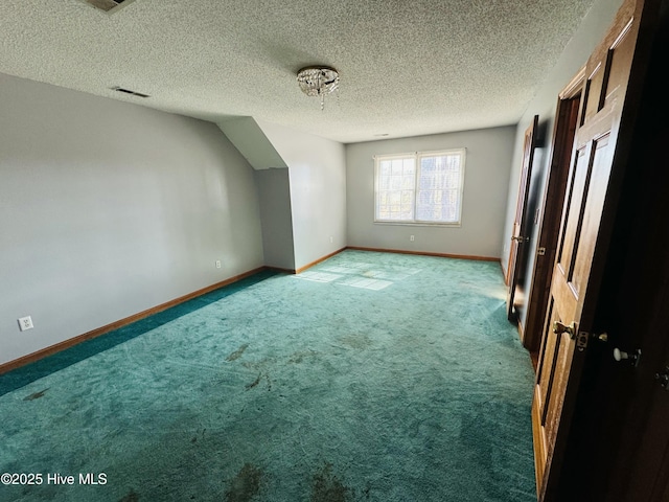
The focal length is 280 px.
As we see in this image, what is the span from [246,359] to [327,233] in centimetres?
348

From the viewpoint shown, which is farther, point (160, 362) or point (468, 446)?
point (160, 362)

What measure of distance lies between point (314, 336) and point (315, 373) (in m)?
0.56

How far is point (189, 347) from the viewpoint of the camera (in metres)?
2.51

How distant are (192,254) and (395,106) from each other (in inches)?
123

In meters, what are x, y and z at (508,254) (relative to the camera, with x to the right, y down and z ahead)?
(2.53, 0.05, 4.09)

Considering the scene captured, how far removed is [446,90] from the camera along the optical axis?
2719mm

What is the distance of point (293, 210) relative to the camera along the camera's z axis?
445 cm

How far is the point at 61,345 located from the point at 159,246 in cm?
126

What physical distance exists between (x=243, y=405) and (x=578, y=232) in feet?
6.58

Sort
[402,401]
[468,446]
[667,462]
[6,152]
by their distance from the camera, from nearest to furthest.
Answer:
[667,462], [468,446], [402,401], [6,152]

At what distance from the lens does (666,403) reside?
2.43ft

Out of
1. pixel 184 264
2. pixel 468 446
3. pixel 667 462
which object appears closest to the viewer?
pixel 667 462

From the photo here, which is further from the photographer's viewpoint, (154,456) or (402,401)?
(402,401)

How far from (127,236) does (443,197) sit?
493cm

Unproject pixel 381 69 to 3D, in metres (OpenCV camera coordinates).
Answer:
(0.36, -1.40, 2.17)

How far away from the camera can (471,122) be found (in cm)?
422

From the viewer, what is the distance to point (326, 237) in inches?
216

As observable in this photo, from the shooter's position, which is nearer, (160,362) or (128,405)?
(128,405)

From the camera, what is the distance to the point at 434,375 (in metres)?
2.03

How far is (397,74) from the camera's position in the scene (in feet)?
7.50

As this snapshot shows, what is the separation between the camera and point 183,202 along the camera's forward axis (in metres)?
3.54

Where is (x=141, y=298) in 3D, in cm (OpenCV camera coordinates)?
(-218, 54, 318)
